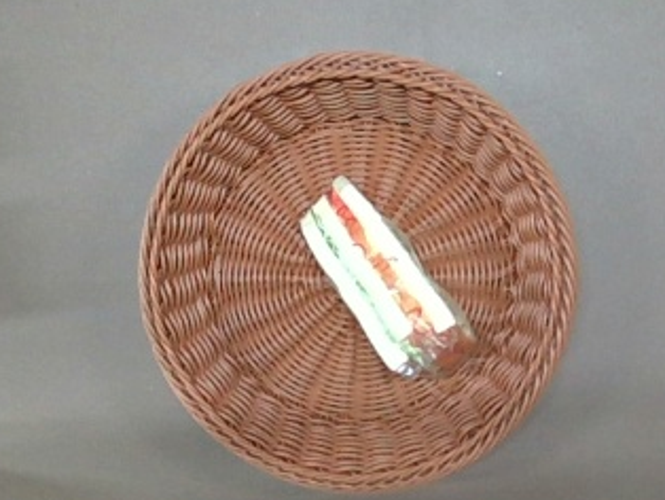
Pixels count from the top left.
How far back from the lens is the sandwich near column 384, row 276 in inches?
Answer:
20.1 in
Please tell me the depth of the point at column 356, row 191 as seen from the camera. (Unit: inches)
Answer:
22.1 in
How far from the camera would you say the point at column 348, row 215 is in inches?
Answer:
21.6 in
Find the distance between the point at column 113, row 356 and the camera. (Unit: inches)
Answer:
24.7 in
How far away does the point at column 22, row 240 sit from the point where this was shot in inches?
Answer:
24.8 in
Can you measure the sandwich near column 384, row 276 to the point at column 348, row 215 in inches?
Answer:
2.3 in
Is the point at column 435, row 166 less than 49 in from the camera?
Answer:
yes
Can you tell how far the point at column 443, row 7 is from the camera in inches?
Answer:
23.2 in
